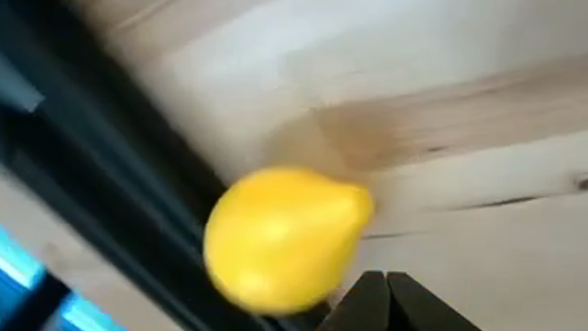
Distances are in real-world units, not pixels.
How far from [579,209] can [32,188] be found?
0.621 feet

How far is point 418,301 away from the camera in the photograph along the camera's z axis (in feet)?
0.282

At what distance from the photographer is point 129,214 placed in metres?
0.216

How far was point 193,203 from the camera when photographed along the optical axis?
18.1 cm

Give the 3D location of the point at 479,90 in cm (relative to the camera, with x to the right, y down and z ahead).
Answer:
(4.5, -1.8, 12.3)

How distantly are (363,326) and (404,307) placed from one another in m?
0.011

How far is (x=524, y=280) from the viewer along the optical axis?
0.161 metres

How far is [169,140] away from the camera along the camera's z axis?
176 millimetres

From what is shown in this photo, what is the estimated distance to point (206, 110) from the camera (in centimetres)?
16.8

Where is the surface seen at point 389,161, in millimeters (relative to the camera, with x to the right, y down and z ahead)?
(28, -1, 151)

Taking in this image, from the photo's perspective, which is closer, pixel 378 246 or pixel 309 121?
pixel 309 121

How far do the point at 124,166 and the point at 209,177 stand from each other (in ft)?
0.092

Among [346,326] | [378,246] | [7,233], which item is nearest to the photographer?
[346,326]

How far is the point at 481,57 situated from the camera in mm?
117

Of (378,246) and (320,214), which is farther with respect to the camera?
(378,246)

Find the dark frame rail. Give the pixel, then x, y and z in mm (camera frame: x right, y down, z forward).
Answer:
[103,220], at (-75, 22, 213)

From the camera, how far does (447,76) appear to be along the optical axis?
0.124 meters
